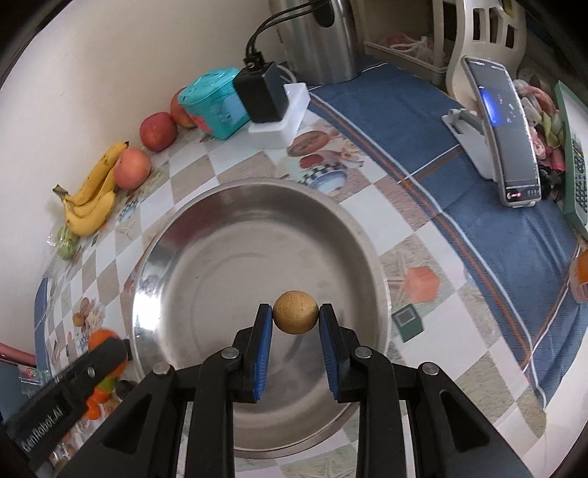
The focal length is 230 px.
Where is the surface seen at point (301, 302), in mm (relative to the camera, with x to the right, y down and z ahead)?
(4, 26, 117)

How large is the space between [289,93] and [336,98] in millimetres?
69

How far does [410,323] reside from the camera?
147mm

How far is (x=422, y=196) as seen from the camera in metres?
0.180

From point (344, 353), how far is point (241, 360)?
1.51 inches

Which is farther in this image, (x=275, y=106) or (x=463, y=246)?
(x=275, y=106)

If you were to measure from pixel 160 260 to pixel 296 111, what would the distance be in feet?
0.762

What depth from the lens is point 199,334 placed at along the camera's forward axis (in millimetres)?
189

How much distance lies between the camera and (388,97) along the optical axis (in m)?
0.241

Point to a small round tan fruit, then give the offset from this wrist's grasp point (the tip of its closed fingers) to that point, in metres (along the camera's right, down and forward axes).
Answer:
(296,313), offset (0.000, -0.005, -0.015)

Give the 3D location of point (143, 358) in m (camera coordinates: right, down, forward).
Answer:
(-0.144, 0.101, 0.164)

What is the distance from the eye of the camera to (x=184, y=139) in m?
0.321

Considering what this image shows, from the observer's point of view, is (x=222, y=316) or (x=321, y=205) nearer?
(x=321, y=205)

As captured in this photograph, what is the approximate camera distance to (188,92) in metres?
0.218

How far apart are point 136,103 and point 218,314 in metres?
0.432

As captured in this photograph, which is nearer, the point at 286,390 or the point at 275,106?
the point at 286,390

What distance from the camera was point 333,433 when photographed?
0.107m

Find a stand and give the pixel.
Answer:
(476, 147)

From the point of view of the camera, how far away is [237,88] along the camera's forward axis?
0.180m
